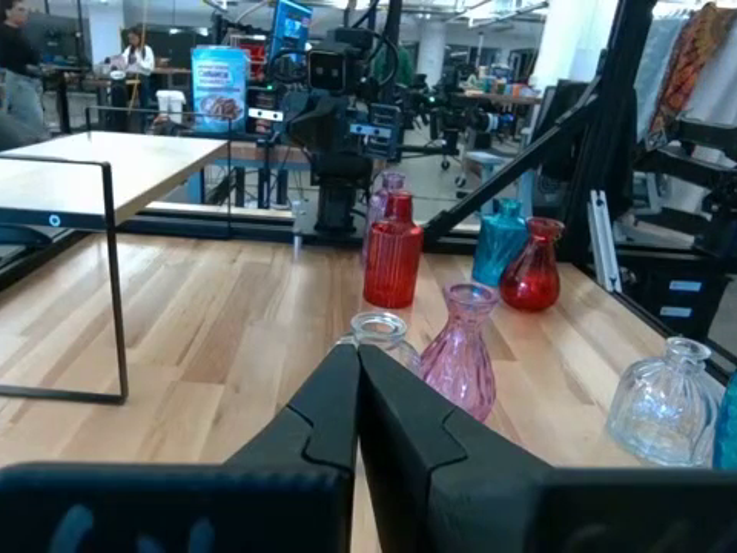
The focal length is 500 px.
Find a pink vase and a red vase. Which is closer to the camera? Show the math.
Pink vase: at (458, 374), depth: about 34.4 cm
Red vase: at (530, 278), depth: about 57.2 cm
Compare the depths: 34.4 < 57.2
Closer to the camera: pink vase
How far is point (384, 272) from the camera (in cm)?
56.3
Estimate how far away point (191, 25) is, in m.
3.45
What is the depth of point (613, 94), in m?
0.67
